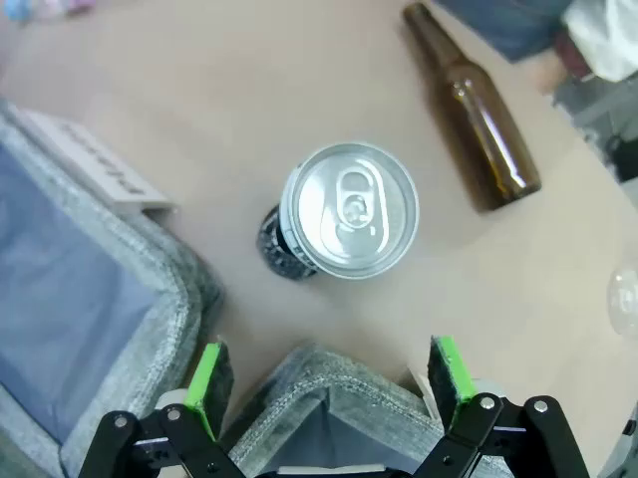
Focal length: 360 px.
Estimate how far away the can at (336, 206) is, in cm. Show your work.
Actual size ≈ 5.0 cm
Endpoints: (336, 144), (338, 276)
Apparent size = sqrt((338 - 336)^2 + (276 - 144)^2) = 132 px
Depth = focal length * actual size / apparent size = 360 * 5.0 / 132 = 13.6 cm
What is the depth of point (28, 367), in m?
0.207
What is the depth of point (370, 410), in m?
0.233
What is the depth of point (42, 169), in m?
0.137
